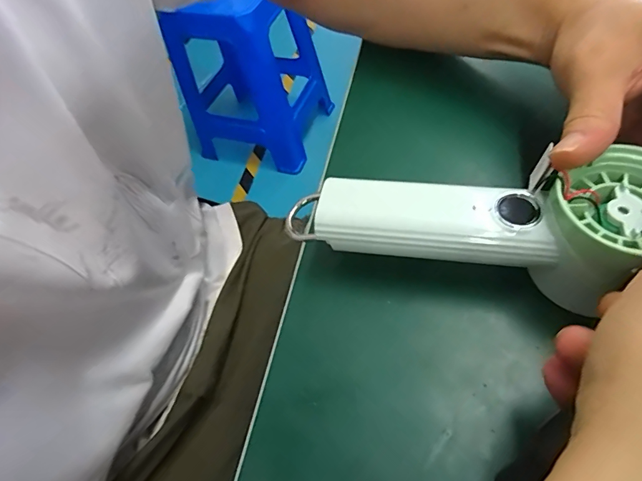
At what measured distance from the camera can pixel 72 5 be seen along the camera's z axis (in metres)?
0.21

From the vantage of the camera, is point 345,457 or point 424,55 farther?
point 424,55

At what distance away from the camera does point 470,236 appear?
19.3 centimetres

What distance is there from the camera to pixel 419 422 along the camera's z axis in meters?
0.19

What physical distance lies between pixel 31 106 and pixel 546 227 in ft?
0.77

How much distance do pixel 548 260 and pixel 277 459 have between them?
0.506ft

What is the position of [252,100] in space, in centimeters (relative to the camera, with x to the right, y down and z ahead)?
(-19.3, -40.8, 123.1)

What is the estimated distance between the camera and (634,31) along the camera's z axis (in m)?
0.18

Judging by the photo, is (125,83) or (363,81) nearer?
(125,83)

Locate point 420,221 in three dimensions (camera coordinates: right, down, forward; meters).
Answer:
(0.049, -0.009, 0.201)

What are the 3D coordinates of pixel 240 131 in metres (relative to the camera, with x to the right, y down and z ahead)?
(-0.244, -0.337, 1.318)

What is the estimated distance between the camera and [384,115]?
1.071ft

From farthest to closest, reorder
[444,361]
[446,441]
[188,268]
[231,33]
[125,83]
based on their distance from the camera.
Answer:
[231,33], [188,268], [125,83], [444,361], [446,441]

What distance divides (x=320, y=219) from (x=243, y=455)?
0.12 metres

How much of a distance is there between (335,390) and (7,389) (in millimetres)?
161

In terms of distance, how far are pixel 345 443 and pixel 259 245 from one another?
0.26 meters

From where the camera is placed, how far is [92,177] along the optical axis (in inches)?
8.94

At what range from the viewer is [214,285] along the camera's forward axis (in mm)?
404

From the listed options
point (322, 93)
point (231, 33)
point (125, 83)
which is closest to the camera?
point (125, 83)

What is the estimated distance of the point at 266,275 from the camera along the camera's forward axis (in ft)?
1.35

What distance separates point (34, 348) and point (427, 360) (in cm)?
20.6

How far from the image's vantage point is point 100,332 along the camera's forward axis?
273 mm

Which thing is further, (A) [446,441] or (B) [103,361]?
(B) [103,361]
